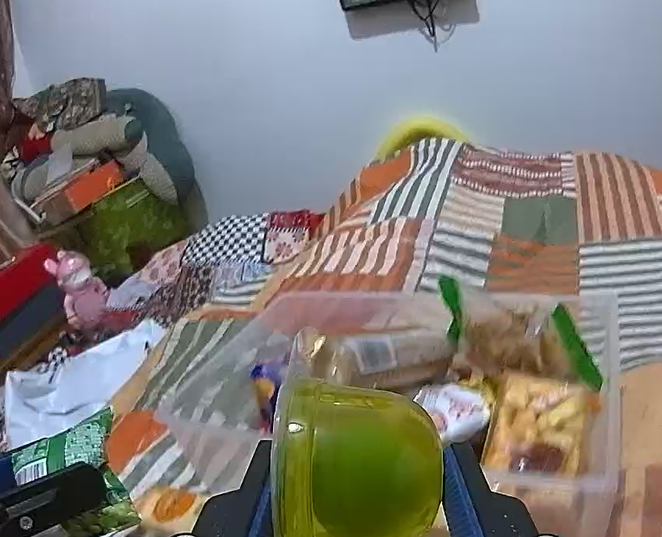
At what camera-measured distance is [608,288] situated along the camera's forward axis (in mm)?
462

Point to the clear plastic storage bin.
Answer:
(598,439)

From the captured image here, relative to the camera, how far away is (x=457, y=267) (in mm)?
578

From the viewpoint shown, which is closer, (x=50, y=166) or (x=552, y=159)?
(x=552, y=159)

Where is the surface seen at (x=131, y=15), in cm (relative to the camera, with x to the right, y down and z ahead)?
(-78.6, -102.2, 160.8)

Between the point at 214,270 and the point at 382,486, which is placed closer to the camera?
the point at 382,486

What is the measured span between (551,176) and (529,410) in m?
0.591

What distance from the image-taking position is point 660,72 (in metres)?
1.181

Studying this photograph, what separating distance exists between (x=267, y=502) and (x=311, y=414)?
2.2 cm

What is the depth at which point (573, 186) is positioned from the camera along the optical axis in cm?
65.5

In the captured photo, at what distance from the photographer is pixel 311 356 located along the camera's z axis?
0.239 m

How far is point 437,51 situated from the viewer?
1402 mm

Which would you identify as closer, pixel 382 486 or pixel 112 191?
pixel 382 486

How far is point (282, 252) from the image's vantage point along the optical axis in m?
1.107

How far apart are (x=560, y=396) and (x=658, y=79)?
4.948 feet

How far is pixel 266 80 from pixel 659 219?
1.391 m

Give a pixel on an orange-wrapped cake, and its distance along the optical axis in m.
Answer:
[167, 503], 0.263 m

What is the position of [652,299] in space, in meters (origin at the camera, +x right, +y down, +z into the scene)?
(0.322, 0.021, 0.411)

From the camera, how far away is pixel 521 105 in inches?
55.26
